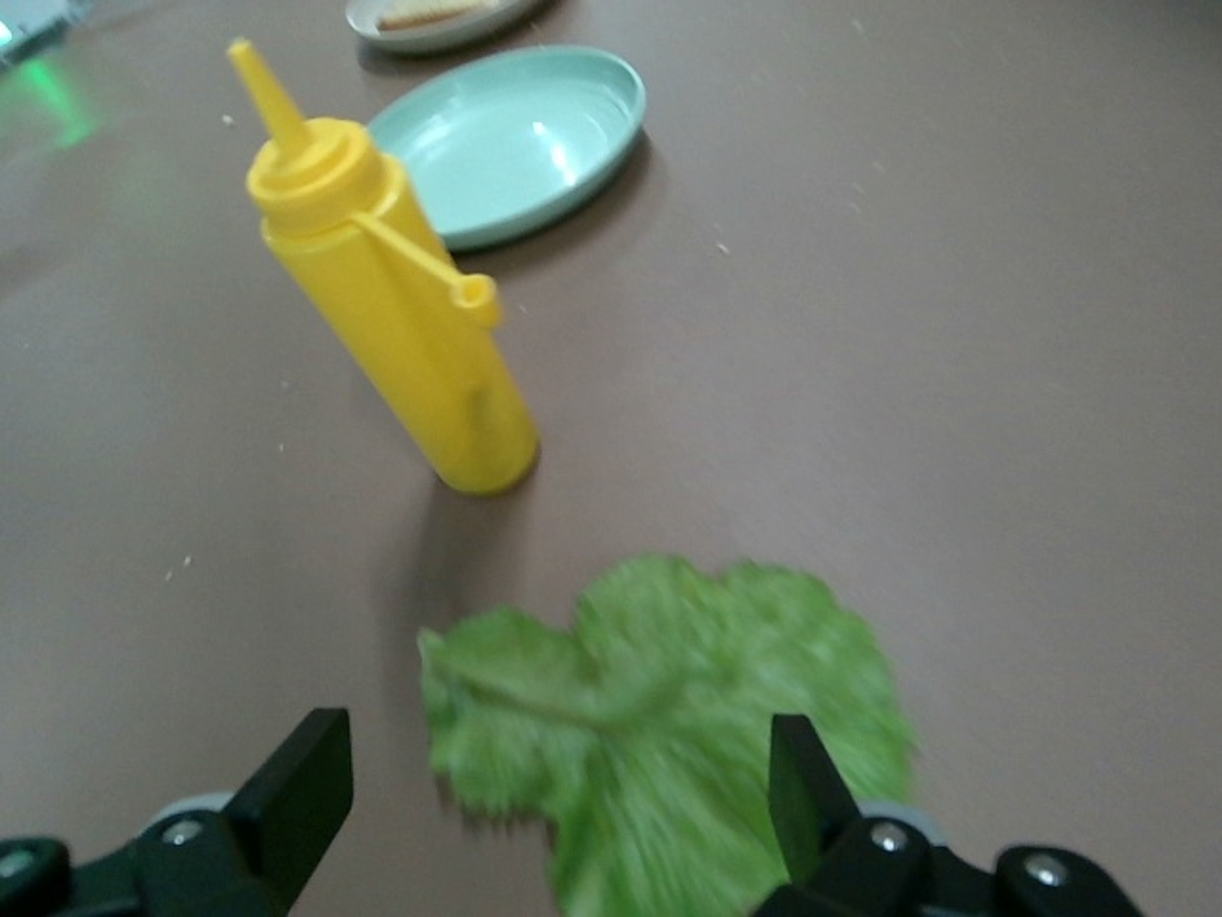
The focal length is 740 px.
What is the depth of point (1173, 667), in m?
0.217
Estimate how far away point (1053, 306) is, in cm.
30.5
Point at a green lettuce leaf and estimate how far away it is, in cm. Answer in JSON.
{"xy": [617, 730], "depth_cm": 22.9}
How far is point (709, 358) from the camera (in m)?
0.332
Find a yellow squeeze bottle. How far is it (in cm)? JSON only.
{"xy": [346, 224], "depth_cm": 20.9}
